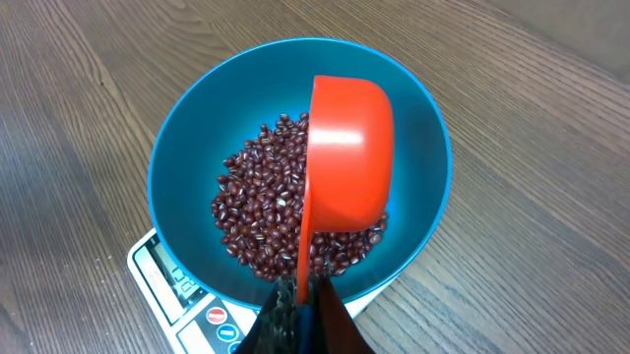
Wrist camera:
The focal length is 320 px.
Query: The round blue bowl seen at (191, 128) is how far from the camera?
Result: 212mm
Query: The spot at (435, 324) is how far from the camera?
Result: 224mm
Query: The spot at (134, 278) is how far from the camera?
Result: 248mm
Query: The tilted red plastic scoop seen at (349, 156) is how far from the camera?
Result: 104mm
